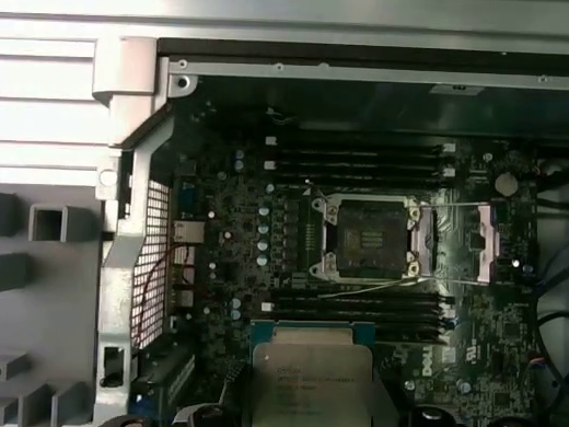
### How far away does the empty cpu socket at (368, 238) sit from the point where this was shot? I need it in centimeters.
The depth is 36.7cm.

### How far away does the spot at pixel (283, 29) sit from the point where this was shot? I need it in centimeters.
The depth is 39.5cm.

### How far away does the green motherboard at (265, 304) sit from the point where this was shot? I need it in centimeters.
The depth is 34.7cm.

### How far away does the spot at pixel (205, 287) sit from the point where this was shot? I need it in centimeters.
The depth is 36.1cm.

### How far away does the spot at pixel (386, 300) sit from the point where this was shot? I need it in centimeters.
The depth is 36.3cm.

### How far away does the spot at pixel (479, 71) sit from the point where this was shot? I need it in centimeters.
The depth is 22.2cm.

